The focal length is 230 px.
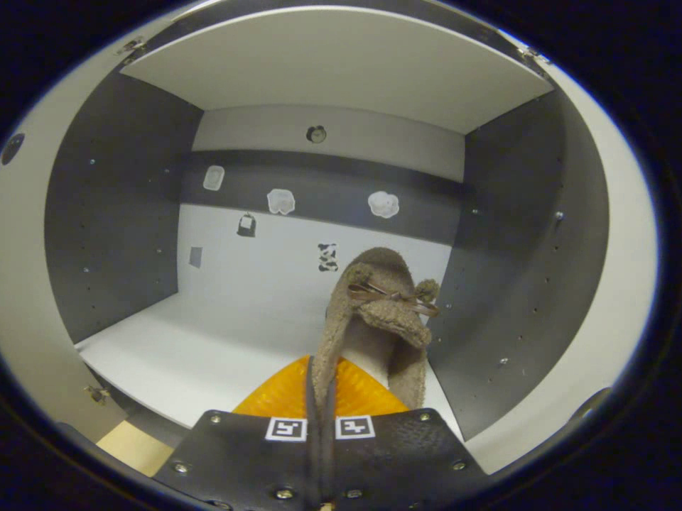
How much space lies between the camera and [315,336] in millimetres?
342

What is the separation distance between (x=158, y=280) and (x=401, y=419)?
1.385 feet

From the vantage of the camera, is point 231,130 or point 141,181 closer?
point 141,181

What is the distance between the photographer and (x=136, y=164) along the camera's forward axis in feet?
0.64

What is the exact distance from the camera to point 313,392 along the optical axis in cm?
8.9

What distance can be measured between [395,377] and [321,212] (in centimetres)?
27.2

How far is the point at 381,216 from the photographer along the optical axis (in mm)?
337

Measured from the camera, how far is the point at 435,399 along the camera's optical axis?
223 millimetres

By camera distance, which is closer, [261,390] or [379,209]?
[261,390]

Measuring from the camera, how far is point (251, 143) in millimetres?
309

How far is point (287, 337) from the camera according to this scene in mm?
320

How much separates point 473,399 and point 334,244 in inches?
12.04

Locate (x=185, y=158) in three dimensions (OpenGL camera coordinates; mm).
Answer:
(-270, 201, -304)

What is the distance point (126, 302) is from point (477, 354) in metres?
0.48

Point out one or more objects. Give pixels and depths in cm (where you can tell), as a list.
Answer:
- shoe (377,319): 12.4 cm
- cabinet (111,212)

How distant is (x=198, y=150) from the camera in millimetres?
307

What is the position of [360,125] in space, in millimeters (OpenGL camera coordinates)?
(36, 231, -304)
